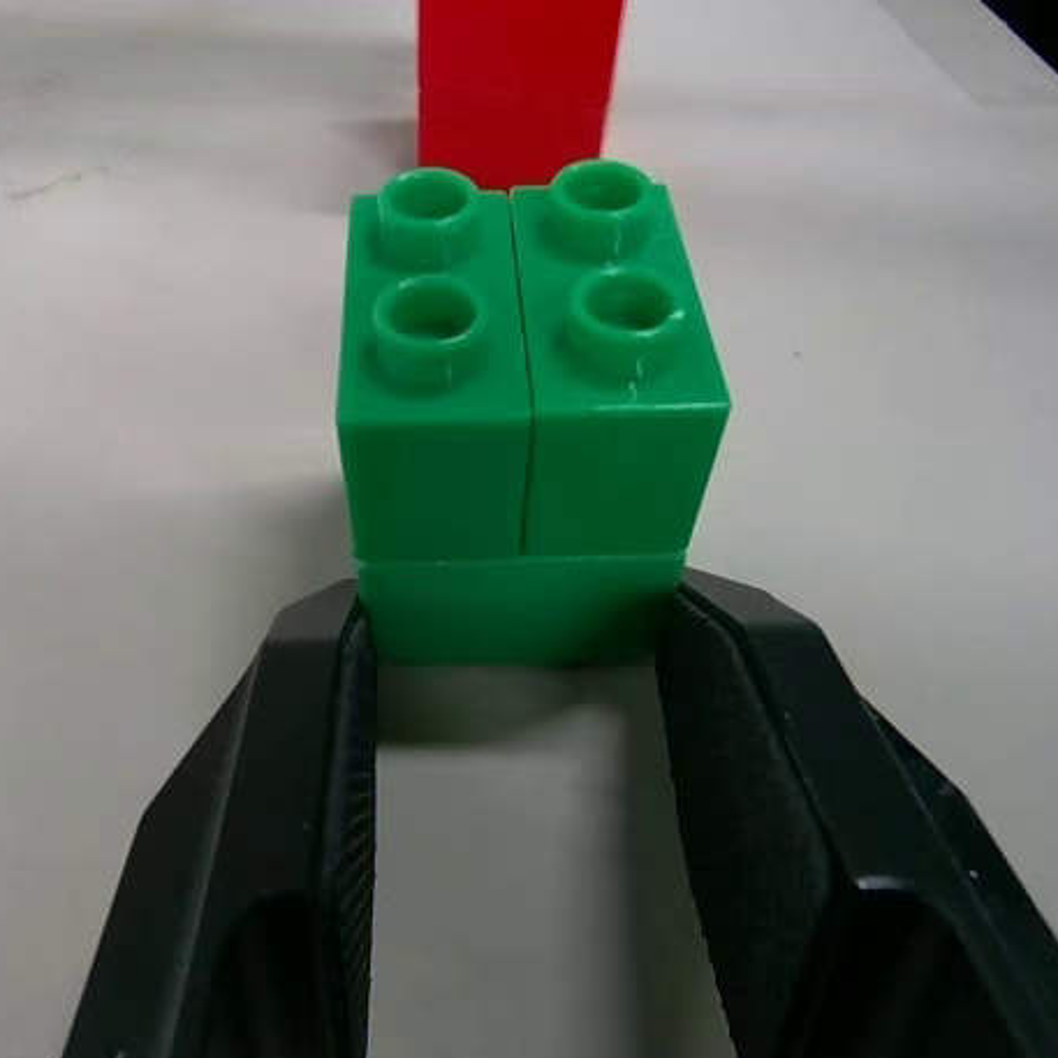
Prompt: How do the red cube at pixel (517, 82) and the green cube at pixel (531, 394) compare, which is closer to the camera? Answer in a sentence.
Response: The red cube at pixel (517, 82) and the green cube at pixel (531, 394) differ in depth, and the closer of them is the green cube.

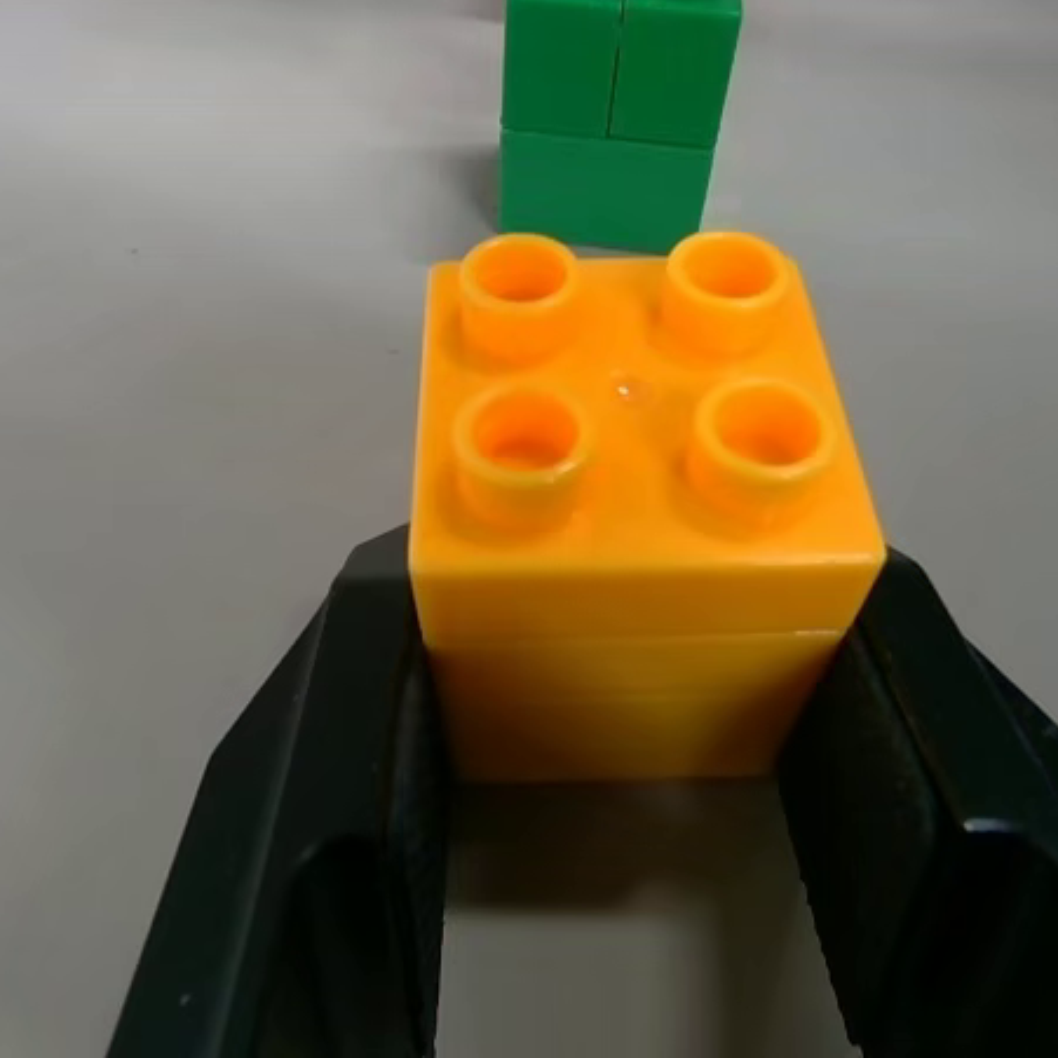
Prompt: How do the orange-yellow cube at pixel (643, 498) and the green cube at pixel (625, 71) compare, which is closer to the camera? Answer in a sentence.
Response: The orange-yellow cube at pixel (643, 498) and the green cube at pixel (625, 71) differ in depth, and the closer of them is the orange-yellow cube.

